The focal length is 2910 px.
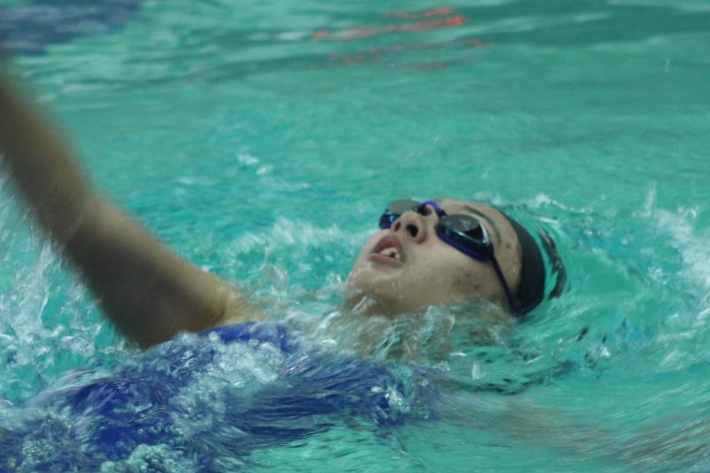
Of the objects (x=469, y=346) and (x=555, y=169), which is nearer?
(x=469, y=346)

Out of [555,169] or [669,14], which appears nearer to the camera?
[555,169]

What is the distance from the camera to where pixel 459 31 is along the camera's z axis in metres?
11.9

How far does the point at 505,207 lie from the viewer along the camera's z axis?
340 inches

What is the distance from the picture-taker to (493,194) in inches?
353

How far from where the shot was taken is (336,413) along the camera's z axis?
611 centimetres

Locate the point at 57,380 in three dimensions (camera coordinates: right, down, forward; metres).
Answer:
(-0.68, 0.33, 6.61)

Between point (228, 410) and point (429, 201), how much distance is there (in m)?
1.06

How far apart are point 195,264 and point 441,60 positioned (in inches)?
128

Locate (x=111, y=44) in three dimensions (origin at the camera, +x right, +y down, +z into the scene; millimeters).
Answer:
(-1008, -793, 12060)

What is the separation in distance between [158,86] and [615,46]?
1.80 m

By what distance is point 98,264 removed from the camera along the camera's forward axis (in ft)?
21.4

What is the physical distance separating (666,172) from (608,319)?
158 cm

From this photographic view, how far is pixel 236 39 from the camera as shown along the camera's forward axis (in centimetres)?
1206

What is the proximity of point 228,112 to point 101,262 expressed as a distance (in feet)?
13.0

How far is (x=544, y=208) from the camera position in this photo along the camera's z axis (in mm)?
8712

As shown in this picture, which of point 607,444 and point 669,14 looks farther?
point 669,14

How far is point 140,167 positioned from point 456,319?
9.51 feet

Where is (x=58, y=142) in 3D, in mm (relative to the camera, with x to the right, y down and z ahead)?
(-637, -202, 6247)

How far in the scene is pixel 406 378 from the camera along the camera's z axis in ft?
20.8

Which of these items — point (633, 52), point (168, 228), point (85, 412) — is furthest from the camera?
point (633, 52)

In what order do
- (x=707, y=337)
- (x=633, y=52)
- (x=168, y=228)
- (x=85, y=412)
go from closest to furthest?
(x=85, y=412) < (x=707, y=337) < (x=168, y=228) < (x=633, y=52)

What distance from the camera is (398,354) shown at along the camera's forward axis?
21.6 feet
